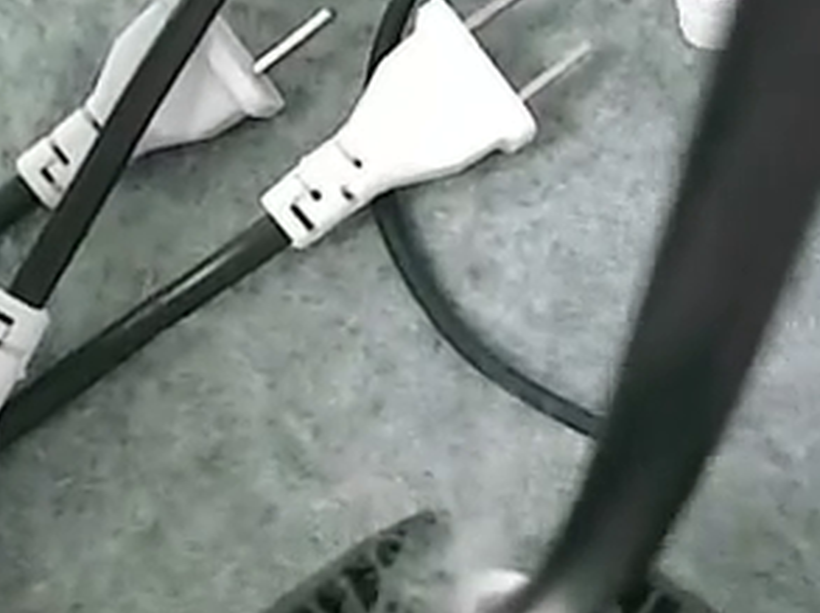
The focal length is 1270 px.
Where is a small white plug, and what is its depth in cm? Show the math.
Pixel: (437, 107)
Opposite edges: (372, 75), (475, 162)
Span in the image = √((475 − 372)² + (162 − 75)²) = 135 px
Real span ≈ 2.0 cm
Depth = focal length × real span / span in the image = 1270 × 2.0 / 135 = 18.8 cm
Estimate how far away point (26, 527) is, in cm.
19.1
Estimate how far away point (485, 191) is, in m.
0.20
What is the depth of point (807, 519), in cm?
18.0
